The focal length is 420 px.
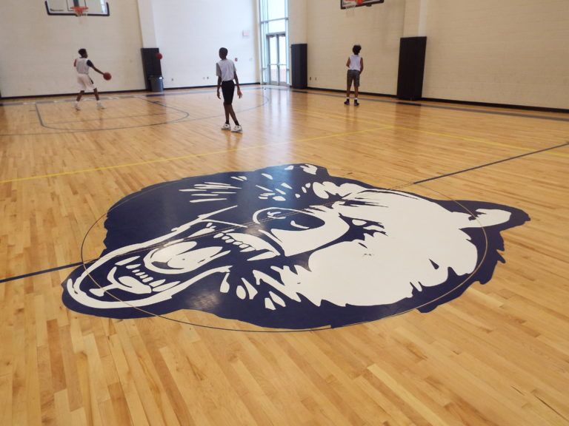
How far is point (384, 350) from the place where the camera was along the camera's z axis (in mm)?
2105

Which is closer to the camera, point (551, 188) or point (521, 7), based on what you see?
point (551, 188)

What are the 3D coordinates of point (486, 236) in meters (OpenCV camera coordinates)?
(1.61, 0.19, 3.34)

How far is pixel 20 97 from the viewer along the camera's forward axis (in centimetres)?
1480

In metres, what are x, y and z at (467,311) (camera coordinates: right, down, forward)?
(1.05, 0.57, 2.40)

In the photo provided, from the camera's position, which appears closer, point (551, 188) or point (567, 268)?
point (567, 268)

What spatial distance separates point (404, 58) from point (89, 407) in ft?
39.7

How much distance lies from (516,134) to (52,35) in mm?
15225

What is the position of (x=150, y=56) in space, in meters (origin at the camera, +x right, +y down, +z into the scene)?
(-5.29, -6.17, 16.44)

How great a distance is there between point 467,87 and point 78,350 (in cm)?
1098

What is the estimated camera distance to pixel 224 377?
1.95 m

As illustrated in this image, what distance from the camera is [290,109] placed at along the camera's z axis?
10828mm

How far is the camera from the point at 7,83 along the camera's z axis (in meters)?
14.5

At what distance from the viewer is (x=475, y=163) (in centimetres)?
547

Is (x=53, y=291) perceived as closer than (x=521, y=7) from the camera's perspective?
Yes

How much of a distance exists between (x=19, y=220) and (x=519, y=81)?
10.1 metres

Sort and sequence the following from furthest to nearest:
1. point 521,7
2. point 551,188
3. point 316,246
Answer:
point 521,7 → point 551,188 → point 316,246

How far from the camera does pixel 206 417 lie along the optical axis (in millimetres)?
1729

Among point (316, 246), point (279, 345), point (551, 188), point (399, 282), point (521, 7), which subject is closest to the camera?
point (279, 345)

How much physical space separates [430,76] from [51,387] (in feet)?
38.9

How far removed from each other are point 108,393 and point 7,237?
2.36m

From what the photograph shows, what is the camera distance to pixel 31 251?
3.26 m

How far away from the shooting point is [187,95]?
49.5ft
